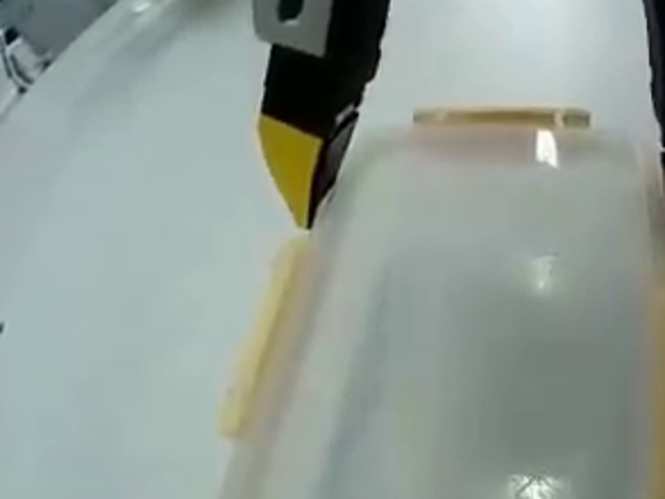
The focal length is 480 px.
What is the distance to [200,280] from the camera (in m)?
0.264

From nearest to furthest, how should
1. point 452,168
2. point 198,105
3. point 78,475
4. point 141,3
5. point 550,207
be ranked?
point 550,207 < point 452,168 < point 78,475 < point 198,105 < point 141,3

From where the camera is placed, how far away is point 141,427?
221 mm

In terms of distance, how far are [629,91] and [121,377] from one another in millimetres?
337

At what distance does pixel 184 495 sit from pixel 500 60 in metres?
0.313

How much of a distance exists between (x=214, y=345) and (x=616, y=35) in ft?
1.078

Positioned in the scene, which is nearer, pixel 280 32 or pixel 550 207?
pixel 280 32

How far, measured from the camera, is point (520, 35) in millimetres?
307

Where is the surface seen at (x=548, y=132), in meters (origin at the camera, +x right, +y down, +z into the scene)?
(0.091, -0.053, 0.190)

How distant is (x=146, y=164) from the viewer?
1.232ft

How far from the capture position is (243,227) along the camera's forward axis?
10.83 inches

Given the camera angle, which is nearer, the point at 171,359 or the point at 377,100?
the point at 171,359

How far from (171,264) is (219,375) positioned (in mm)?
91

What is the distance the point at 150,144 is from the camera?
39.6 centimetres

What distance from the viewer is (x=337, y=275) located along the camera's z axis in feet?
0.619

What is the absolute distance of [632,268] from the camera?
0.475 feet

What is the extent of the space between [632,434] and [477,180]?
0.383 ft

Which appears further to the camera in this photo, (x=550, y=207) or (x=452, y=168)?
(x=452, y=168)

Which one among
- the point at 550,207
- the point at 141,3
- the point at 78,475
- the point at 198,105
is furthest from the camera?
the point at 141,3

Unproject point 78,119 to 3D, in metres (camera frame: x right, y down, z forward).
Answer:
(-0.339, -0.173, 0.548)

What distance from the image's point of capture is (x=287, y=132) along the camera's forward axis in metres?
0.139

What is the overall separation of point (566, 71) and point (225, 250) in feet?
0.766

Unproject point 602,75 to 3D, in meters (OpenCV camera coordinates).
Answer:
(0.160, -0.115, 0.253)
